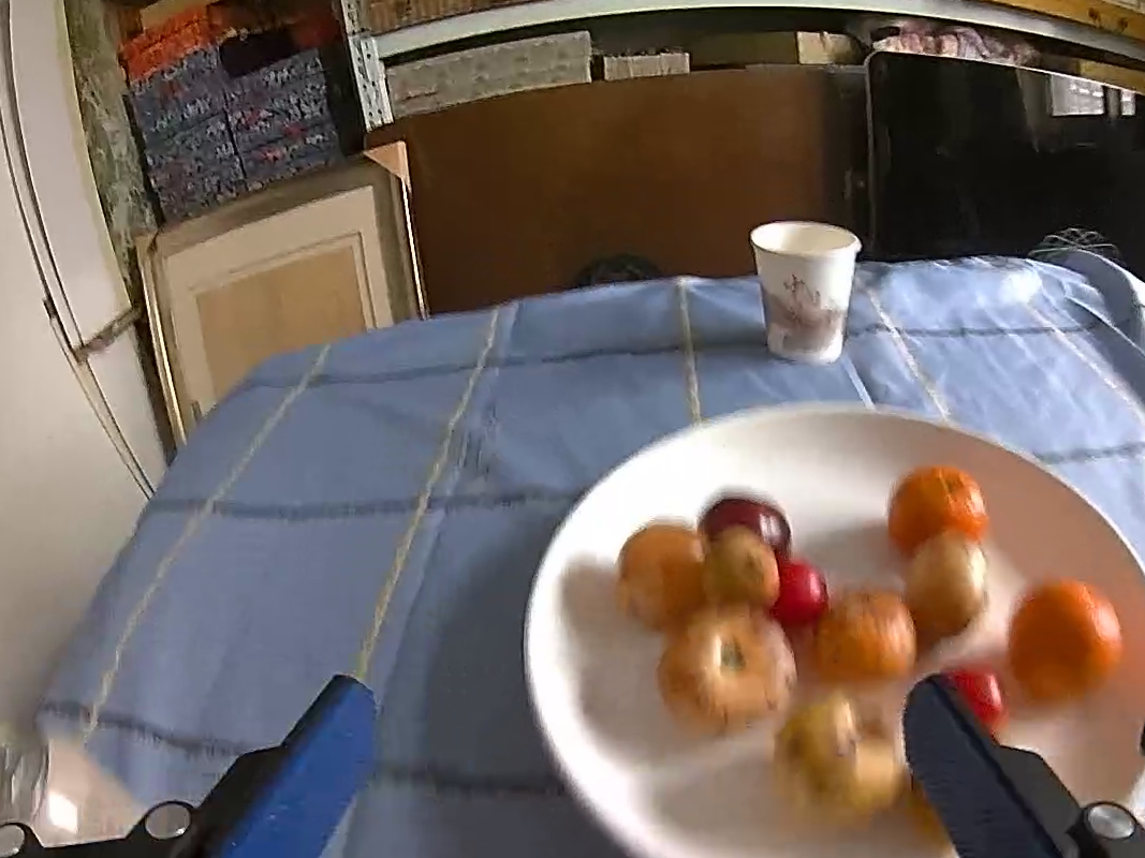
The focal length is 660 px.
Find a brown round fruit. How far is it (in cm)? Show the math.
Position in the image: (729, 668)
Edge pixels: (660, 688), (788, 645)
Apparent size = √((788 − 660)² + (688 − 645)²) = 135 px
Physical size ≈ 4.6 cm
Distance from the camera = focal length × physical size ÷ apparent size = 660 × 4.6 ÷ 135 = 22.5 cm
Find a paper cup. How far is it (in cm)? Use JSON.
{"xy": [806, 262], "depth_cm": 38.8}
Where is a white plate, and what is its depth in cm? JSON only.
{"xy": [699, 809], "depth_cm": 20.0}
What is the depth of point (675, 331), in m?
0.491
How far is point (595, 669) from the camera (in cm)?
24.7
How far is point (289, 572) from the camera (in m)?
0.325
